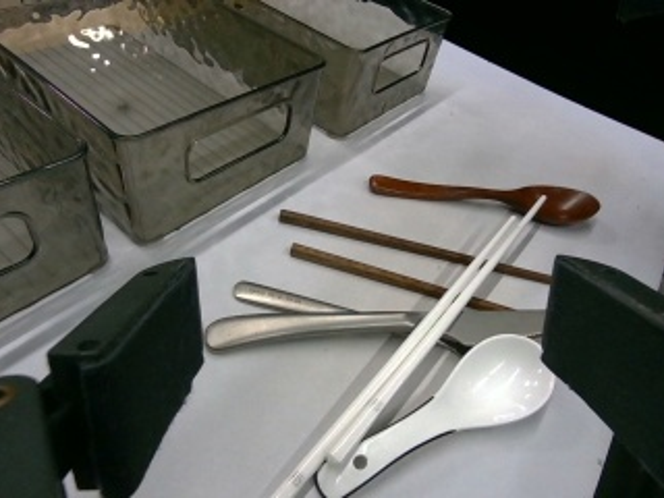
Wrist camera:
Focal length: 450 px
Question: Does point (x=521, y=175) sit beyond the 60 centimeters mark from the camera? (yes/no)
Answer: No

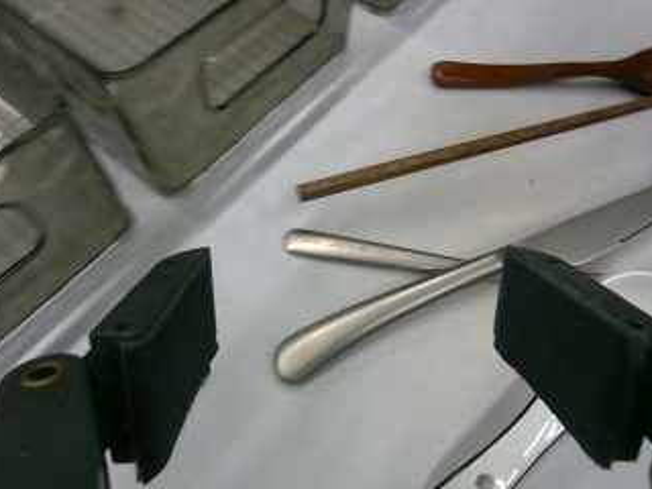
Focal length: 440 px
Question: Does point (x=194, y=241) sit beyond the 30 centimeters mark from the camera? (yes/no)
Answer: No

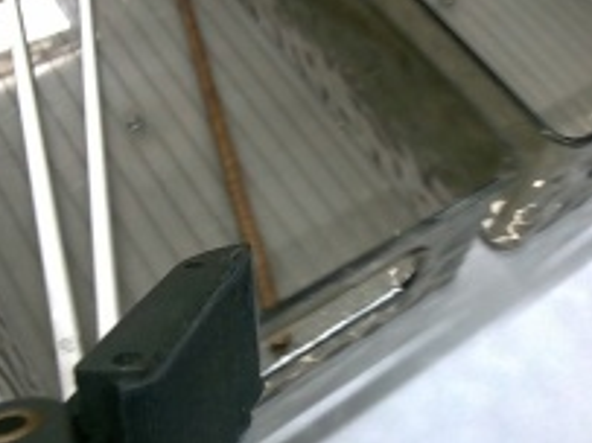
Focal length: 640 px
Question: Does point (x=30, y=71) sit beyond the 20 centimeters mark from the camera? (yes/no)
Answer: Yes

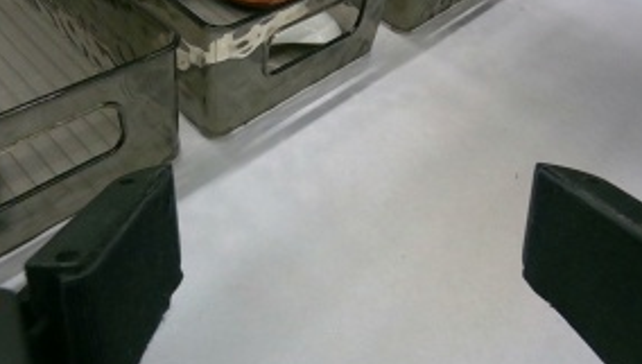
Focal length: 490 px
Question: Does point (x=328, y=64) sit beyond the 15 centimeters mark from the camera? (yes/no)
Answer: Yes

